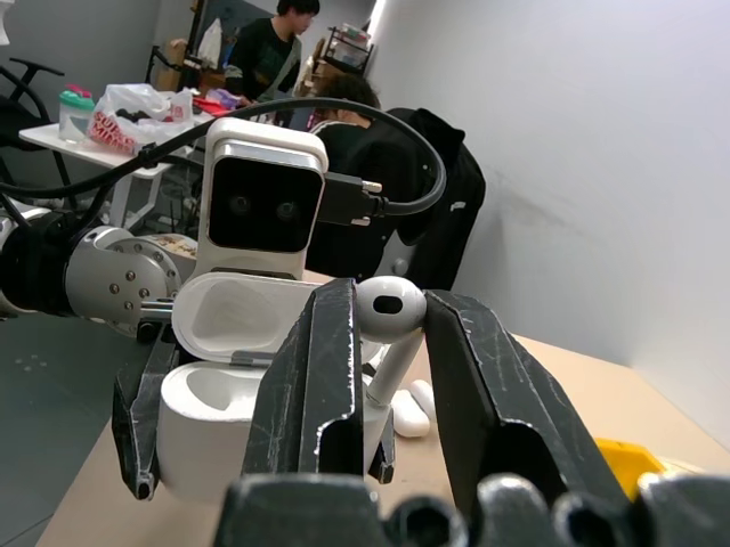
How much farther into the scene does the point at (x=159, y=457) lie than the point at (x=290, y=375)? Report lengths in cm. Depth-wise, the point at (x=159, y=457) exceeds the point at (x=290, y=375) by 3.7 cm.
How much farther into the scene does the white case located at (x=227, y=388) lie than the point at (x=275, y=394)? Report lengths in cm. Depth-wise, the white case located at (x=227, y=388) exceeds the point at (x=275, y=394) by 5.5 cm.
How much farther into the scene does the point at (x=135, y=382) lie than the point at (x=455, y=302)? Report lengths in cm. Depth-wise, the point at (x=135, y=382) exceeds the point at (x=455, y=302) by 3.9 cm.
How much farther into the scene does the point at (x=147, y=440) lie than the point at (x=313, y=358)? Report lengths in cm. Depth-wise, the point at (x=147, y=440) exceeds the point at (x=313, y=358) by 4.0 cm.
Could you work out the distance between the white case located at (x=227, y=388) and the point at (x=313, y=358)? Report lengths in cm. The actual distance between the white case located at (x=227, y=388) and the point at (x=313, y=358) is close to 6.2 cm.
